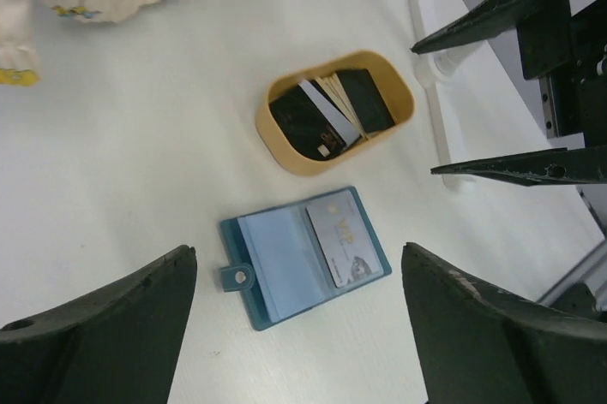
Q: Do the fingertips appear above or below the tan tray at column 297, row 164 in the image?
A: Below.
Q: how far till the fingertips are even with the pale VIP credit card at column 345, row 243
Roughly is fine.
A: 5 in.
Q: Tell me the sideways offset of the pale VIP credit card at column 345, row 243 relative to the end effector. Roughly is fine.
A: 2 in right.
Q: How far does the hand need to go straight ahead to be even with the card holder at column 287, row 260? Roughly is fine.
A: 4 in.
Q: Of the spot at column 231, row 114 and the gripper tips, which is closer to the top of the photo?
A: The spot at column 231, row 114.
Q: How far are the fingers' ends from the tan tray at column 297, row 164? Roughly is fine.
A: 9 in.
